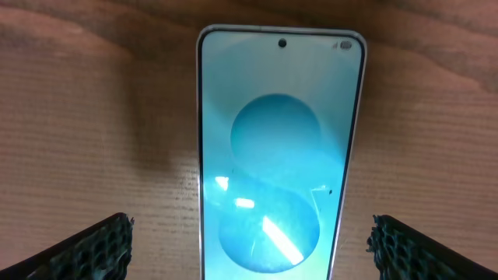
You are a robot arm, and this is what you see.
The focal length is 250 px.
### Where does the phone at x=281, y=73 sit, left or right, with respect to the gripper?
right

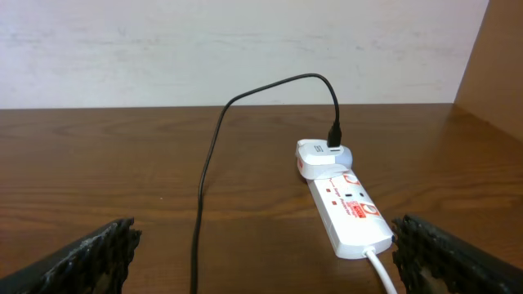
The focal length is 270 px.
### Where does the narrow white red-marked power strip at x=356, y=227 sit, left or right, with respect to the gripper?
right

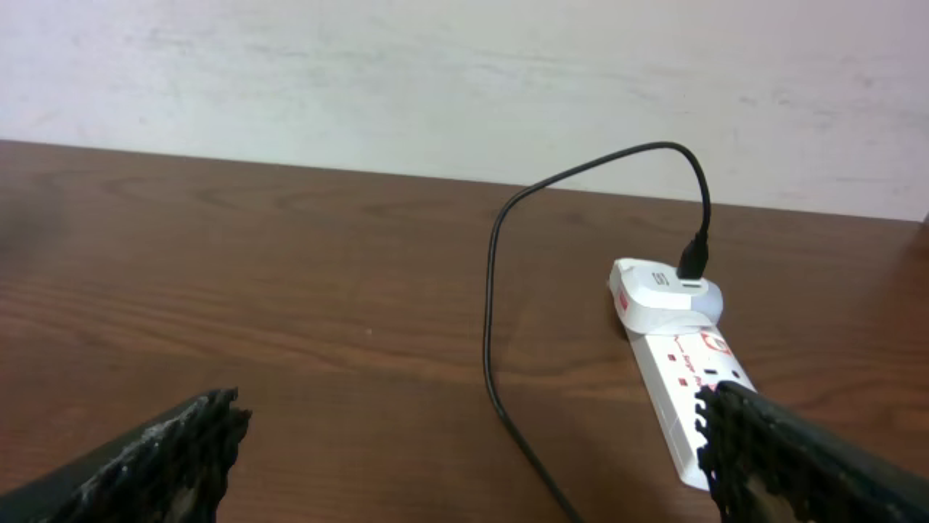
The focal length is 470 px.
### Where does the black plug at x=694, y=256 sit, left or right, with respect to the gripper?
right

